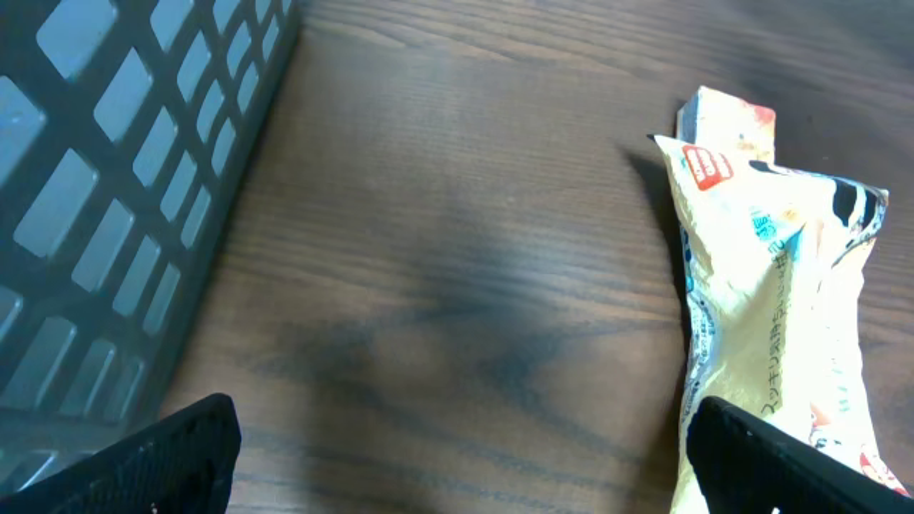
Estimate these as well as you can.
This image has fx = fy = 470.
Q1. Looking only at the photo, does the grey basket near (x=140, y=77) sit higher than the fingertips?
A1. Yes.

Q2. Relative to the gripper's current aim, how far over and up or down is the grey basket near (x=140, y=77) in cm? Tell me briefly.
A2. 10.1 cm left and 6.0 cm up, roughly.

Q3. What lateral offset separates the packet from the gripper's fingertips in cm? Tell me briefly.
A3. Looks like 15.2 cm right.

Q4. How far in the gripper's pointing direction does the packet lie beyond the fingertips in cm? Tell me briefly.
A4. Estimated 13.1 cm.

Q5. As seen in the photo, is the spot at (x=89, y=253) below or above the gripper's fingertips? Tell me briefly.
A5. In the photo, the spot at (x=89, y=253) is above the gripper's fingertips.

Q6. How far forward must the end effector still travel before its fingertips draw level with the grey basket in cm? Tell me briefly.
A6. Close to 8.5 cm.

